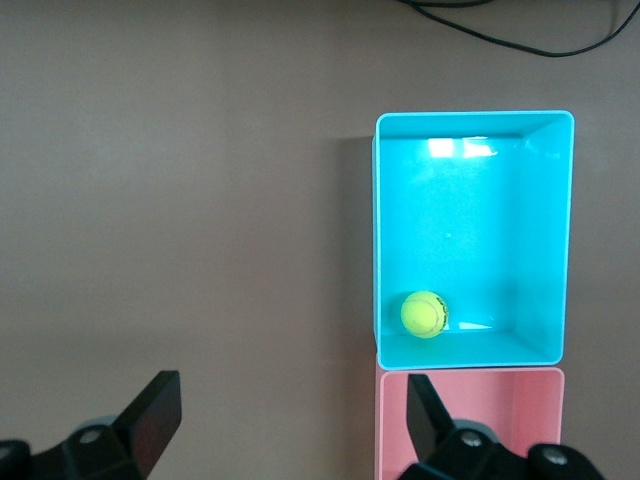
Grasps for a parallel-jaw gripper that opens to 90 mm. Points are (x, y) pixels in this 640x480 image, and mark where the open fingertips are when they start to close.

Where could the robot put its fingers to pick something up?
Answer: [[392, 316], [451, 308]]

